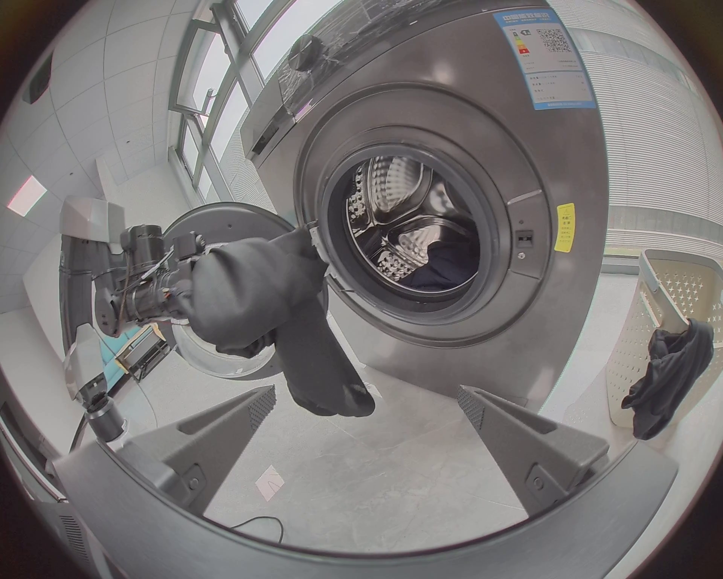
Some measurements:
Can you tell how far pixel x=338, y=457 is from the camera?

44.6 centimetres

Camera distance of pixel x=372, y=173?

54.8 centimetres

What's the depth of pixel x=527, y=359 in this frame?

25.9 centimetres

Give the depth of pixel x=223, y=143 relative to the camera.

156.5 centimetres

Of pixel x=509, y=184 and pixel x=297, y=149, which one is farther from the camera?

pixel x=297, y=149

